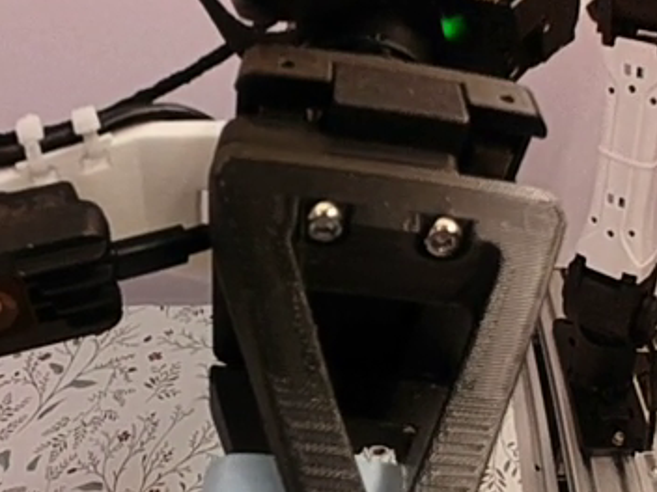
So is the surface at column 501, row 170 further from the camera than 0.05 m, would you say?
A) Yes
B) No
A
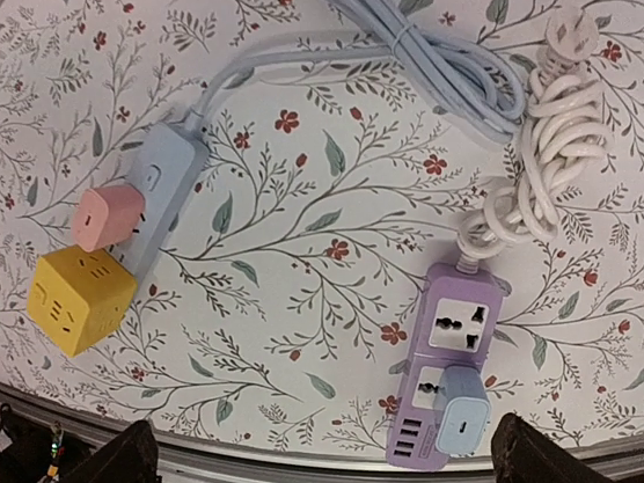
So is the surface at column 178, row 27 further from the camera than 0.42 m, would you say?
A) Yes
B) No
B
